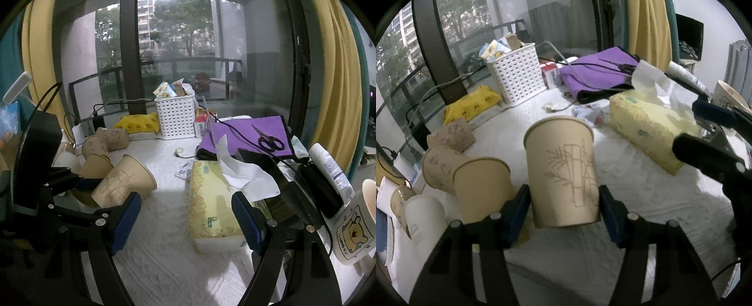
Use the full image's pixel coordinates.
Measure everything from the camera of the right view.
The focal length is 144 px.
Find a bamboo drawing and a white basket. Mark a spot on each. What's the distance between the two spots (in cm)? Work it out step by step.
Bamboo drawing: at (564, 174), depth ≈ 9.6 cm
White basket: at (519, 73), depth ≈ 24.5 cm
Offset across the image ≈ 19.1 cm
Depth offset = 24.5 - 9.6 = 14.9 cm
Total distance = √(offset across the image² + depth offset²) = √(19.1² + 14.9²) = 24.2 cm
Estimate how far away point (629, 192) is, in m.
0.136
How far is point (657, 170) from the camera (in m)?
0.142
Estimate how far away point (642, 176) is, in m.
0.144
